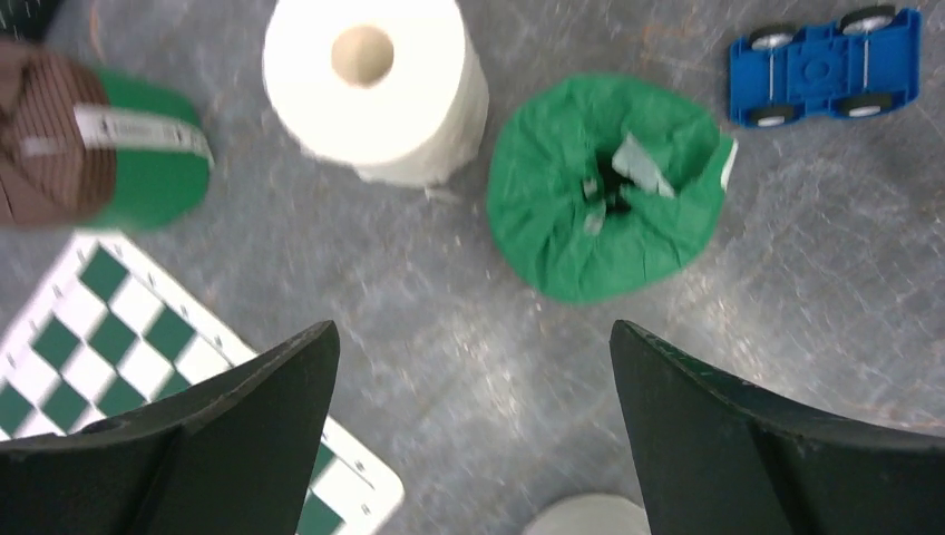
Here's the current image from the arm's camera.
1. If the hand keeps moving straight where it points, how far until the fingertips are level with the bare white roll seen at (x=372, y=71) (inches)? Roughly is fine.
7 in.
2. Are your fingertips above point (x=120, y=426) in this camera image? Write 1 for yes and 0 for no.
1.
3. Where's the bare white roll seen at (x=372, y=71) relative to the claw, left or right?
Left.
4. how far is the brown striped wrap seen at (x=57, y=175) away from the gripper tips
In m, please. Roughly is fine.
0.27 m.
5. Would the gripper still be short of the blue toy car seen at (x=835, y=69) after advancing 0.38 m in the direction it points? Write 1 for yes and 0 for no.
0
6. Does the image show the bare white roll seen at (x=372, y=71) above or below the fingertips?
Above.
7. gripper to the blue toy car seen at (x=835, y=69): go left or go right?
Right.
